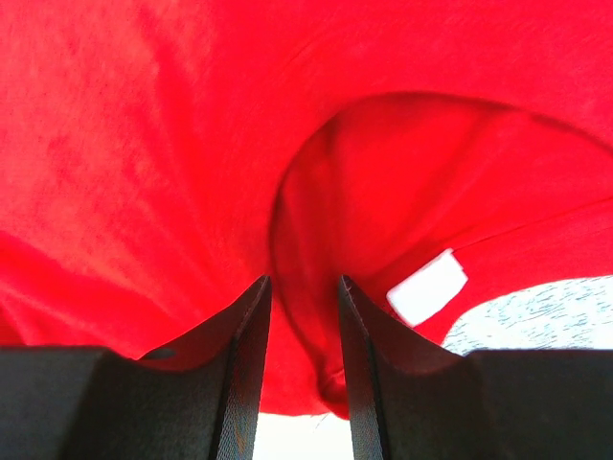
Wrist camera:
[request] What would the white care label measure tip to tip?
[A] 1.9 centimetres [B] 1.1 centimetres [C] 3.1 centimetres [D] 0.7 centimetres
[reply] [C]
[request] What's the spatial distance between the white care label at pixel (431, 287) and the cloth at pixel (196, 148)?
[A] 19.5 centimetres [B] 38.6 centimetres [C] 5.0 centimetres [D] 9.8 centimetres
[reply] [D]
